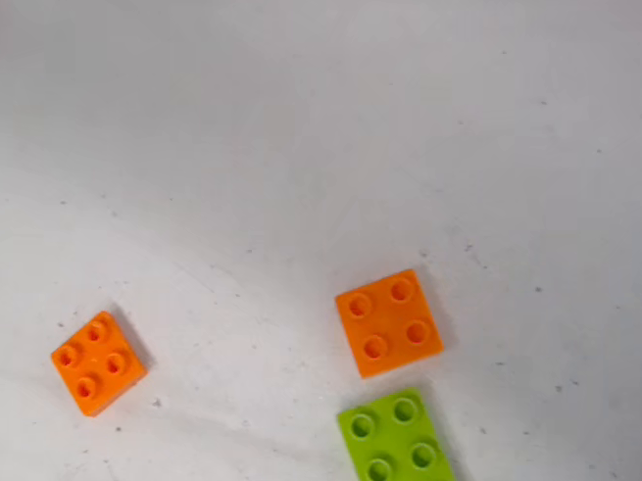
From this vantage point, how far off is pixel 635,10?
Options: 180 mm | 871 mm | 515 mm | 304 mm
304 mm
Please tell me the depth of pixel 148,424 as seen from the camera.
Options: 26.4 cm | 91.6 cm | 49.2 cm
26.4 cm
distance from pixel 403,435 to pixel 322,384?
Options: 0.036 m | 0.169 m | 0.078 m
0.036 m
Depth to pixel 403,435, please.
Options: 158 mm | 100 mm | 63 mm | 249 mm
249 mm
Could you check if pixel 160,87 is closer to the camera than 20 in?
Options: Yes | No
Yes
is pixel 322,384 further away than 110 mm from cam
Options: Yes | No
Yes
